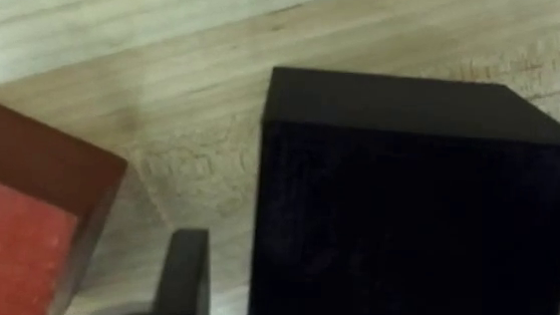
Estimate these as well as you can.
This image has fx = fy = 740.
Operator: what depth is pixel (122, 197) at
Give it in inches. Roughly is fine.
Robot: 9 inches
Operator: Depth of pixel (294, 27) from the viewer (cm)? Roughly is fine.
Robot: 21 centimeters
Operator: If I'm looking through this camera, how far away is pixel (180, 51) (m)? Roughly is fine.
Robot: 0.21 meters
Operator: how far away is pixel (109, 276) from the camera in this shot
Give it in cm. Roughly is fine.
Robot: 23 centimeters
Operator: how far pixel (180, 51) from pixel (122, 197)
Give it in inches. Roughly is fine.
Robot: 2 inches
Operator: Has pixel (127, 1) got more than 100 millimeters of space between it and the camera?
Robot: yes
